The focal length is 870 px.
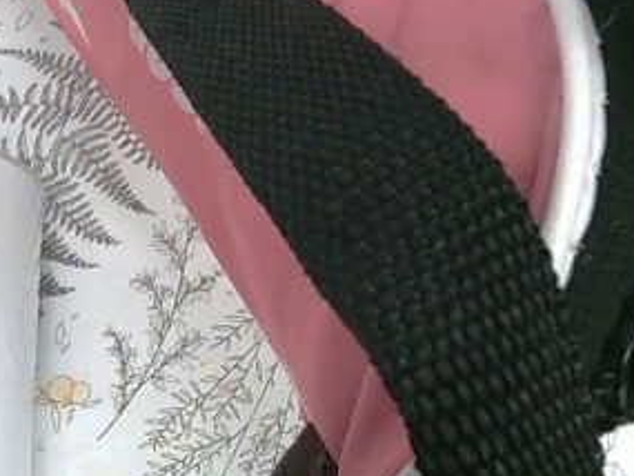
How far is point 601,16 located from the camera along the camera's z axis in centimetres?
9.1

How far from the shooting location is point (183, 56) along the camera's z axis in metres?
0.105

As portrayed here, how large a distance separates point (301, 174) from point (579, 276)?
0.028 m

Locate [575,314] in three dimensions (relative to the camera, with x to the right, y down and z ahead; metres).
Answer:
(0.024, 0.007, 0.080)

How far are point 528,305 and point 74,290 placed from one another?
0.952ft

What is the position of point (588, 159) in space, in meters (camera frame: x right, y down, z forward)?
(0.026, -0.008, 0.083)

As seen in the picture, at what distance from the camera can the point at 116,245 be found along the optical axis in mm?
350

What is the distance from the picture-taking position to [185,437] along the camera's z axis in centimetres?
31.2

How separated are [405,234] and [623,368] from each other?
0.025 metres

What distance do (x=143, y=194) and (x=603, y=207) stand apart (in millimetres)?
294

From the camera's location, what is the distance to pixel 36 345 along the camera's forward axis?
0.333m

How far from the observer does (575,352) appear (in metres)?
0.076

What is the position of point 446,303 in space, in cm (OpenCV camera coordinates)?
(1.1, 0.6, 7.4)

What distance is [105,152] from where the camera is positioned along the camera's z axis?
37.0cm

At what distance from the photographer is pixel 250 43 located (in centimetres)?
9.8

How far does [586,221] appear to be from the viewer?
8.1cm

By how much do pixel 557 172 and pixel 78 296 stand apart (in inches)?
11.15
